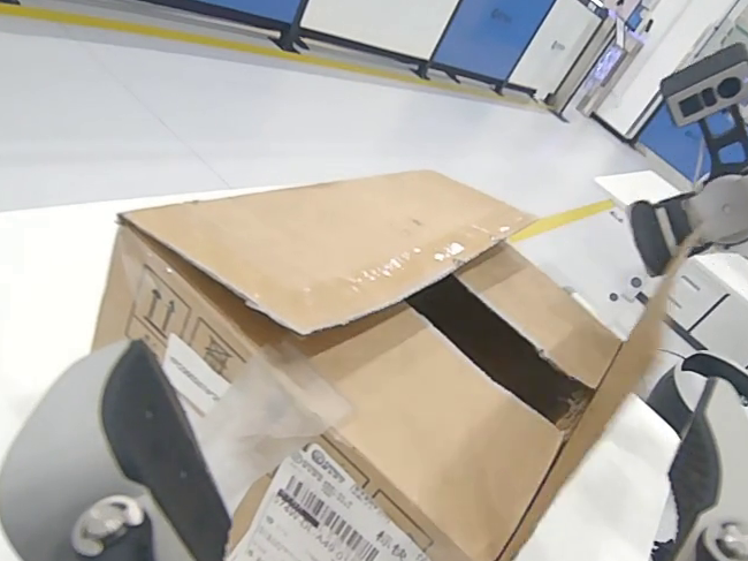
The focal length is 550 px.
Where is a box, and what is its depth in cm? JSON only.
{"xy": [471, 380], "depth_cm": 29.3}
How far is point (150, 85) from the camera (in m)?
2.02
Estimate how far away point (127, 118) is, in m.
1.79
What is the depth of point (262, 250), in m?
0.27
